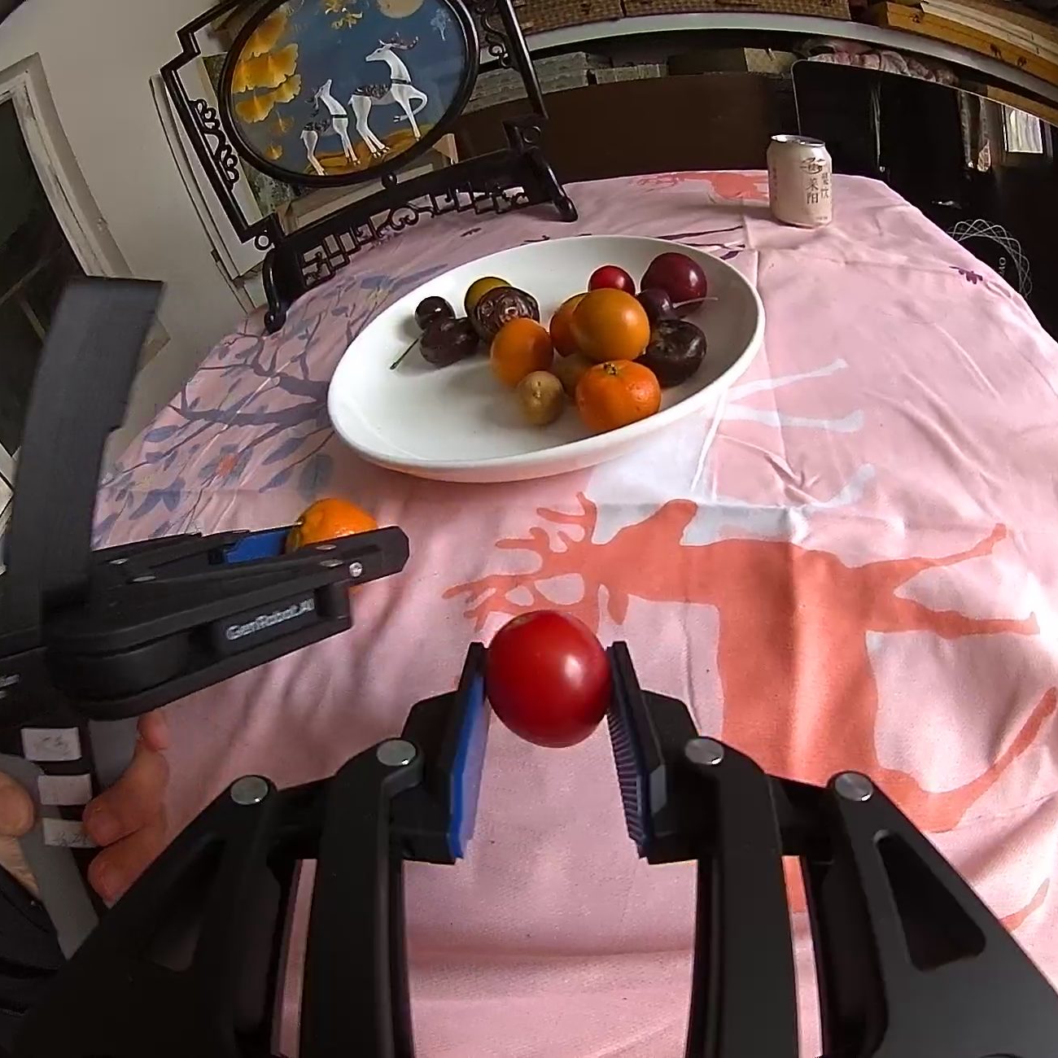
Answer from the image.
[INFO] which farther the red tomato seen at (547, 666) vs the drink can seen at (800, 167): The drink can
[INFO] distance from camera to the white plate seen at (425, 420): 274 mm
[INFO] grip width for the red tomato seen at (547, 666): 28 mm
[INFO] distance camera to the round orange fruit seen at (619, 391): 207 mm
